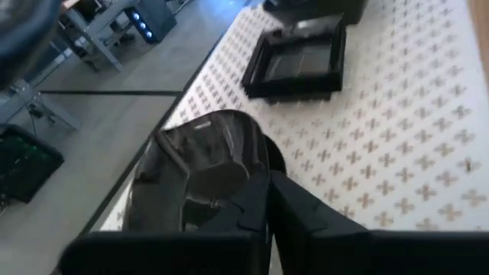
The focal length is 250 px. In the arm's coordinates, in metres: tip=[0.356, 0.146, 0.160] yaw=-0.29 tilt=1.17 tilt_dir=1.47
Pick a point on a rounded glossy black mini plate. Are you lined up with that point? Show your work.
Rounded glossy black mini plate: pixel (200, 165)
Going straight down, the gripper lands at: (289, 212)
Error right in the image ≈ -0.036 m
Error up in the image ≈ 0.019 m
Image right, in the arm's axes = (cos(yaw), sin(yaw)) = (cos(-0.29), sin(-0.29)) = (0.958, -0.286)
Image up, in the arm's axes = (-sin(yaw), cos(yaw)) = (0.286, 0.958)
Move = error right × image right + error up × image up = -0.036 × (0.958, -0.286) + 0.019 × (0.286, 0.958) = (-0.029, 0.028) m
Goal = tip + move = (0.356, 0.146) + (-0.029, 0.028) = (0.327, 0.174) m
Distance to move = √((-0.029)² + 0.028²) = 0.040 m
Lined up (within 0.02 m)? 0.040 ≥ 0.02, so no
